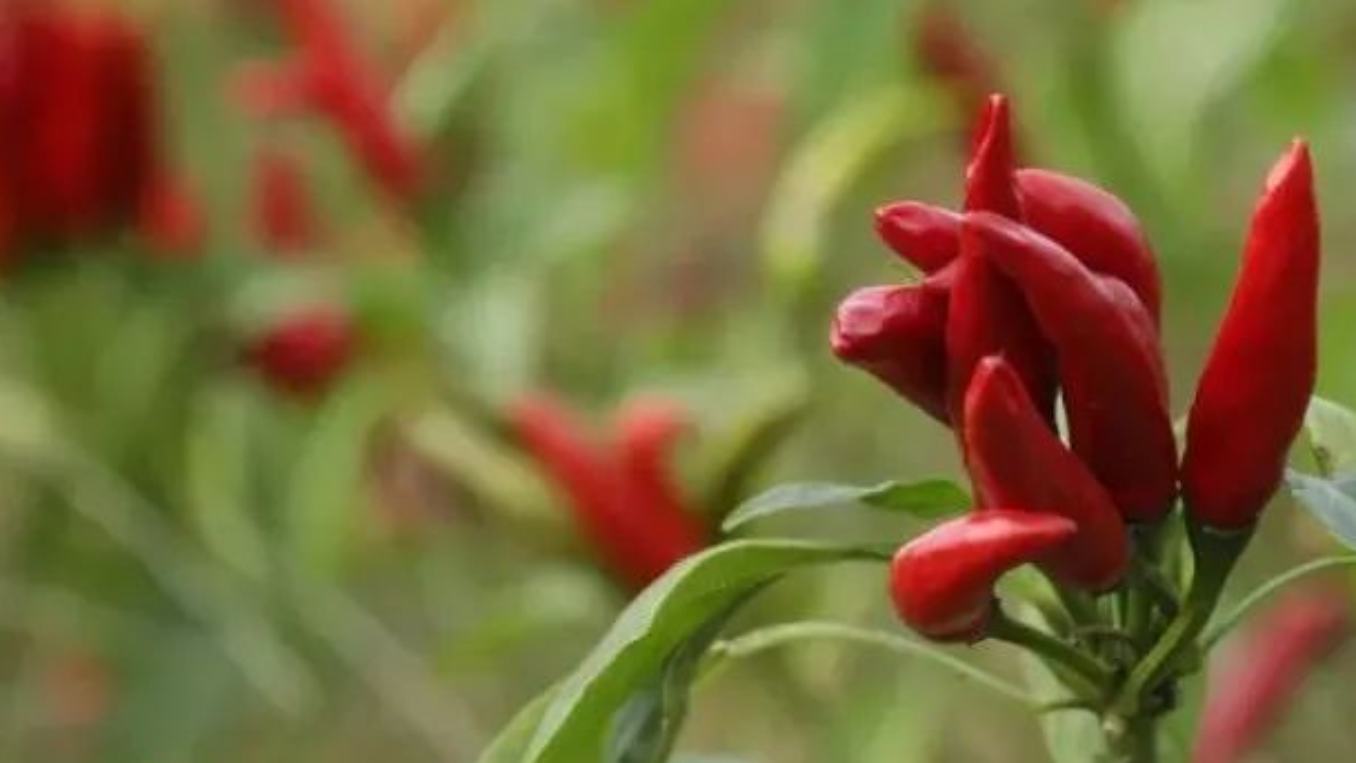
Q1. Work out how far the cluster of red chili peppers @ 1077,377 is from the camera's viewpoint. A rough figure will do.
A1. 0.76 m

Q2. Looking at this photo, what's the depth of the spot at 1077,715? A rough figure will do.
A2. 0.81 m

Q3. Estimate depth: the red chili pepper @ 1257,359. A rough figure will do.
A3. 0.77 m

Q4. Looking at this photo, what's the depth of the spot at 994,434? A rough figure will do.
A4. 0.75 m

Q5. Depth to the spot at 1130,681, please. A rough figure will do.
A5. 0.78 m

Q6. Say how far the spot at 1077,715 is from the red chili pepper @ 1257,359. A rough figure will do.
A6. 0.07 m

